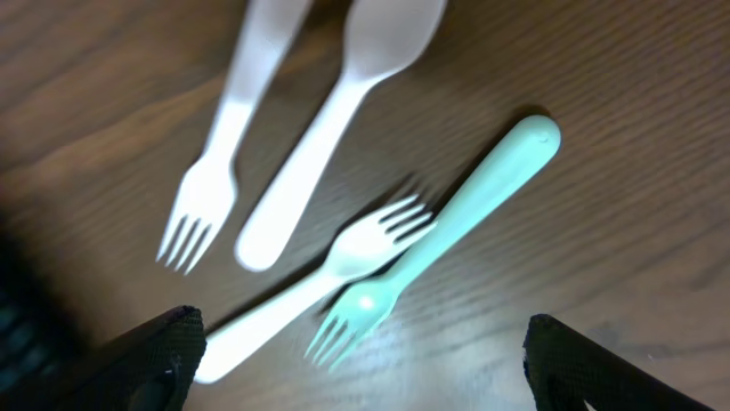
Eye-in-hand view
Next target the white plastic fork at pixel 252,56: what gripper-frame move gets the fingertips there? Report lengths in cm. left by 4.9, up by 6.3, forward by 10.3
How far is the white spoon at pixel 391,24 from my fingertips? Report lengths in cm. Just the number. 12.7
